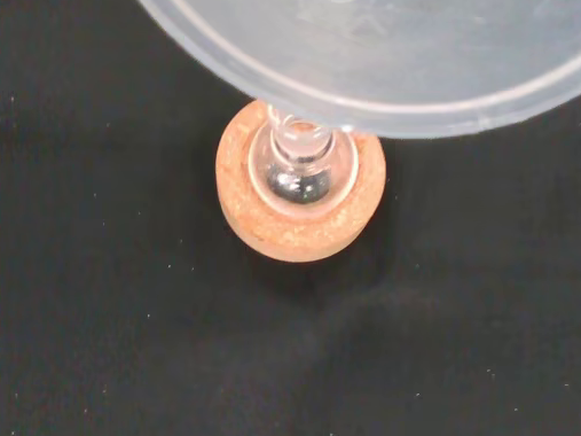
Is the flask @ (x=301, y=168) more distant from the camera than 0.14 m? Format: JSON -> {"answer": true}
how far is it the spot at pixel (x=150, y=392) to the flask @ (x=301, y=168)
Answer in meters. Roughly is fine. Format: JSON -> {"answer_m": 0.12}
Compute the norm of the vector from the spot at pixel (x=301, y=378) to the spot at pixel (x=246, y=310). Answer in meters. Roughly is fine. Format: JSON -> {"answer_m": 0.04}
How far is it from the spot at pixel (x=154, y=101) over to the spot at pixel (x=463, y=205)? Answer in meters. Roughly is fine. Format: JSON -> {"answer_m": 0.16}
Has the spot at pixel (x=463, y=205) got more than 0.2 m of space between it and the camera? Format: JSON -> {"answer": true}
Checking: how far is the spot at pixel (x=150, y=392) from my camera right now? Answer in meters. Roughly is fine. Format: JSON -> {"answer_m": 0.31}
